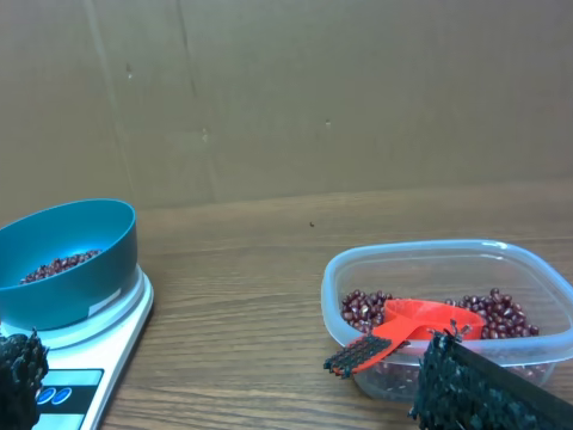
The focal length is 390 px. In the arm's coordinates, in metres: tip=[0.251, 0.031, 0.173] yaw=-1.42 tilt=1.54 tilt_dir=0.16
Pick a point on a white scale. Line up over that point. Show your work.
White scale: pixel (90, 345)
Where the gripper would land: below the image
Gap right in the image ≈ -0.160 m
Gap up in the image ≈ 0.186 m
Image right, in the arm's axes = (cos(yaw), sin(yaw)) = (cos(-1.42), sin(-1.42)) = (0.150, -0.989)
Image up, in the arm's axes = (-sin(yaw), cos(yaw)) = (0.989, 0.150)
Move = gap right × image right + gap up × image up = -0.160 × (0.150, -0.989) + 0.186 × (0.989, 0.150) = (0.160, 0.186) m
New position = tip + move = (0.251, 0.031) + (0.160, 0.186) = (0.411, 0.217) m
Length of the move = √(0.160² + 0.186²) = 0.245 m
Lined up before the move (within 0.02 m)? 0.245 ≥ 0.02, so no
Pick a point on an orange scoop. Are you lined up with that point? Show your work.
Orange scoop: pixel (416, 317)
Where the gripper would land: below the image
Gap right in the image ≈ 0.105 m
Gap up in the image ≈ 0.142 m
Image right, in the arm's axes = (cos(yaw), sin(yaw)) = (cos(-1.42), sin(-1.42)) = (0.150, -0.989)
Image up, in the arm's axes = (-sin(yaw), cos(yaw)) = (0.989, 0.150)
Move = gap right × image right + gap up × image up = 0.105 × (0.150, -0.989) + 0.142 × (0.989, 0.150) = (0.156, -0.083) m
New position = tip + move = (0.251, 0.031) + (0.156, -0.083) = (0.407, -0.052) m
Length of the move = √(0.156² + (-0.083)²) = 0.177 m
Lined up (within 0.02 m)? 0.177 ≥ 0.02, so no
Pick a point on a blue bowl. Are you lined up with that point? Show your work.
Blue bowl: pixel (81, 226)
Where the gripper would land: below the image
Gap right in the image ≈ -0.205 m
Gap up in the image ≈ 0.329 m
Image right, in the arm's axes = (cos(yaw), sin(yaw)) = (cos(-1.42), sin(-1.42)) = (0.150, -0.989)
Image up, in the arm's axes = (-sin(yaw), cos(yaw)) = (0.989, 0.150)
Move = gap right × image right + gap up × image up = -0.205 × (0.150, -0.989) + 0.329 × (0.989, 0.150) = (0.295, 0.252) m
New position = tip + move = (0.251, 0.031) + (0.295, 0.252) = (0.546, 0.283) m
Length of the move = √(0.295² + 0.252²) = 0.388 m
Lined up (within 0.02 m)? 0.388 ≥ 0.02, so no
